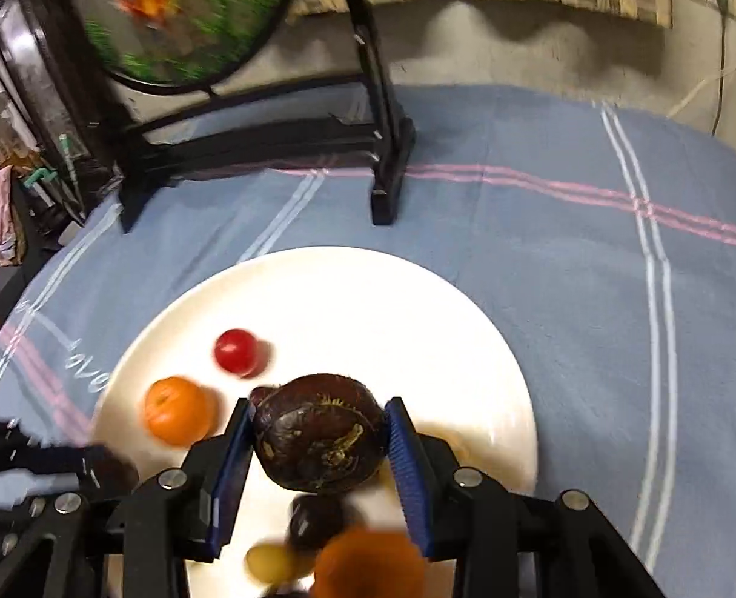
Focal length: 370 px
depth from camera for the spot at (183, 28)
[a] 25.1cm [b] 113.4cm [c] 241.1cm [d] 53.3cm
[a] 25.1cm
Please report the distance between the lens and the spot at (238, 447).
[a] 8.9cm [b] 38.1cm [c] 18.4cm
[a] 8.9cm
Does the gap between the lens and the spot at (632, 312) exceed 40cm?
[a] No [b] Yes
[a] No
Where along the depth axis is the spot at (585, 191), counting from the camera?
[a] 25.5cm [b] 52.4cm
[a] 25.5cm
what is distance of the spot at (593, 170) to the camera
[a] 18.8cm [b] 26.7cm
[b] 26.7cm
Please tell me whether the spot at (85, 82) or the spot at (514, 420) is farther from the camera.
[a] the spot at (514, 420) [b] the spot at (85, 82)
[b] the spot at (85, 82)
Between the spot at (514, 420) and the spot at (632, 312), how far is it?
[a] 3.9cm [b] 6.6cm [c] 11.4cm [d] 2.3cm
[c] 11.4cm
